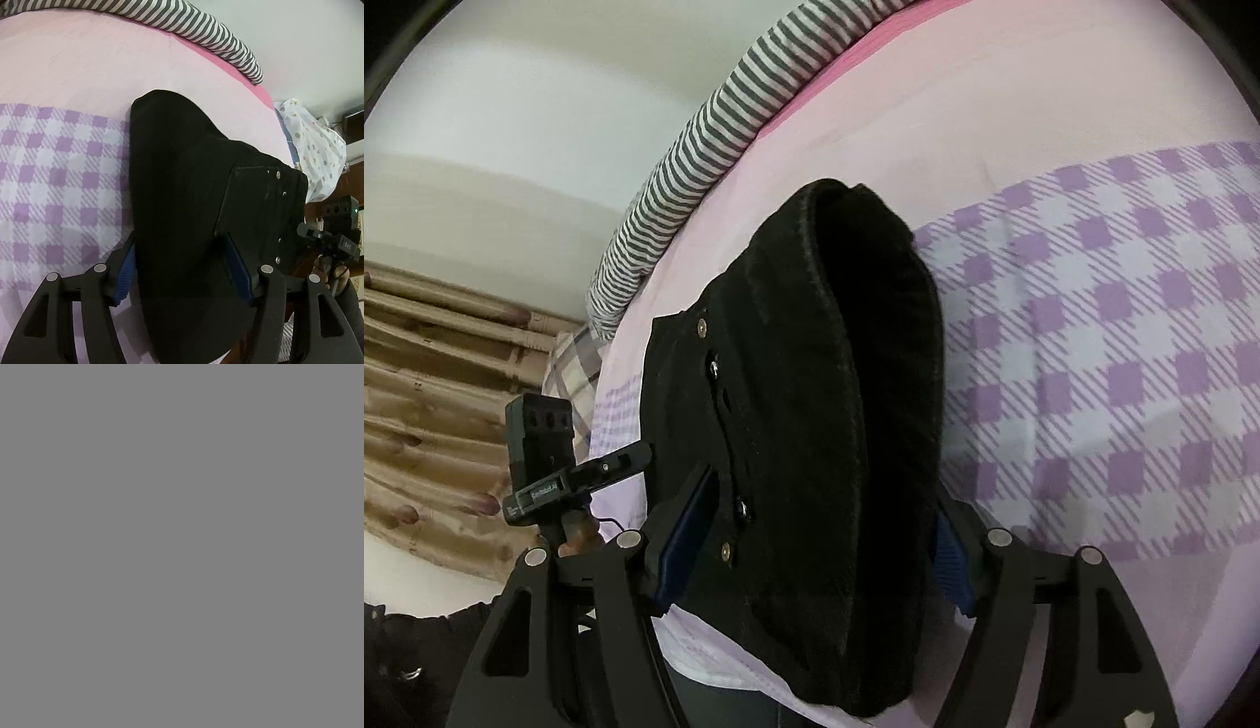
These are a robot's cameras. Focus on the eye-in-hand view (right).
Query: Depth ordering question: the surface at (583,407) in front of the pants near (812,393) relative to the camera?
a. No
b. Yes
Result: a
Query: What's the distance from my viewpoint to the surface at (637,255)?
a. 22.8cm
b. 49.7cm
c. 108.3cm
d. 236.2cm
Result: b
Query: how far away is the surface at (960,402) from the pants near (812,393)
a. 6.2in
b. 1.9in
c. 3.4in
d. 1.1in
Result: b
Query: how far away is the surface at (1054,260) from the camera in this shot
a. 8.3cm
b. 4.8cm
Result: a
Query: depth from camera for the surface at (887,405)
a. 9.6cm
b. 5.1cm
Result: a
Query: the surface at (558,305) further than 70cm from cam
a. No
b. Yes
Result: b
